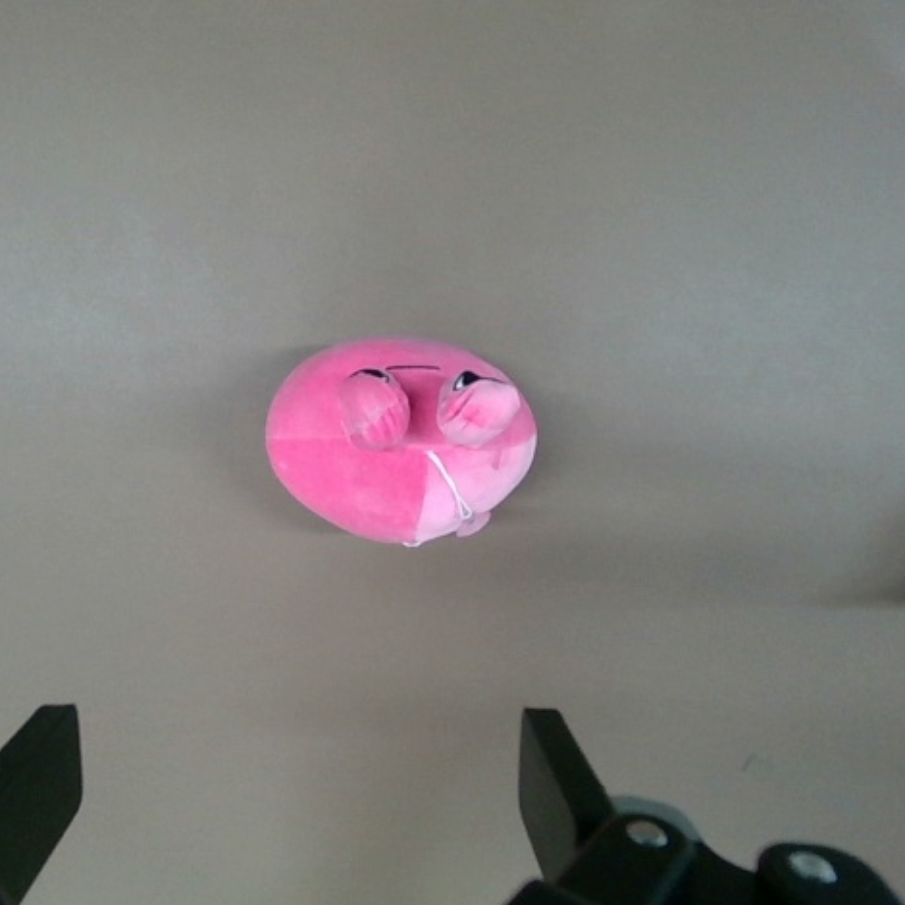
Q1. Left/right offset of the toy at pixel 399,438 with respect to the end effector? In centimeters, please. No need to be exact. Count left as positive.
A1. -4

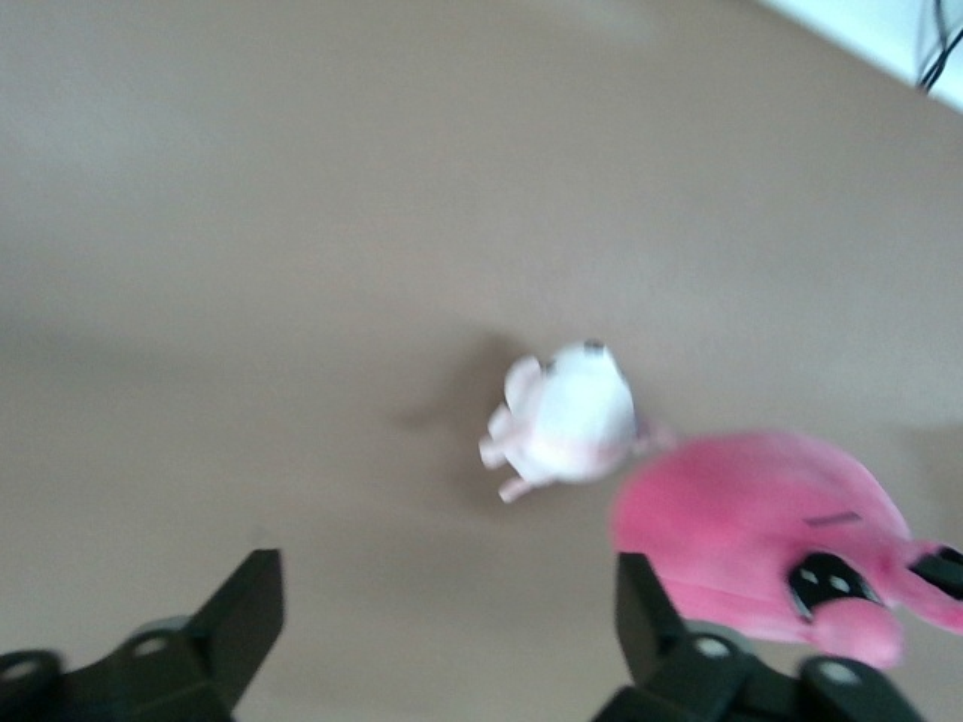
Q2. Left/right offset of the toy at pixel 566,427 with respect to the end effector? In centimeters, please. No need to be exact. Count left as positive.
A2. -8

